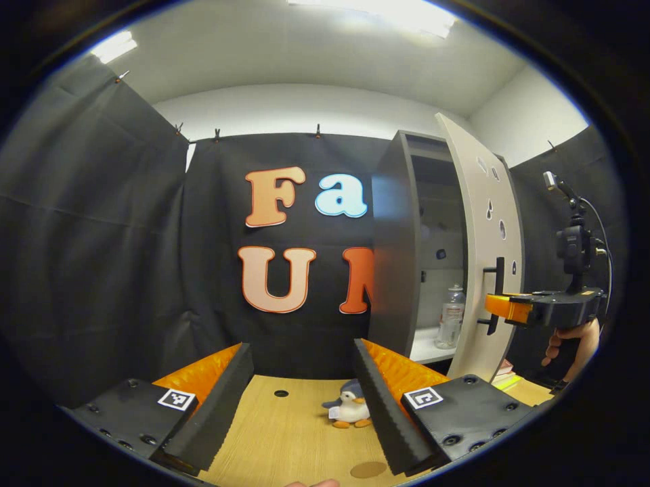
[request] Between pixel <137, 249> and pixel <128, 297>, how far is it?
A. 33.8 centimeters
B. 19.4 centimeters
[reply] B. 19.4 centimeters
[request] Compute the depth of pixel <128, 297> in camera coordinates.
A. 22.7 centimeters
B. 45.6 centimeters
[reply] B. 45.6 centimeters
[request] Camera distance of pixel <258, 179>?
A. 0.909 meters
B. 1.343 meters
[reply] A. 0.909 meters
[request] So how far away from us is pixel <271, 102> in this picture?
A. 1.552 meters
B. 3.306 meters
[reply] A. 1.552 meters
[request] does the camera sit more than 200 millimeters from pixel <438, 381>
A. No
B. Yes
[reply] A. No
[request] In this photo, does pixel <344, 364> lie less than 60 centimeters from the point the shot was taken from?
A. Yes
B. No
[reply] B. No
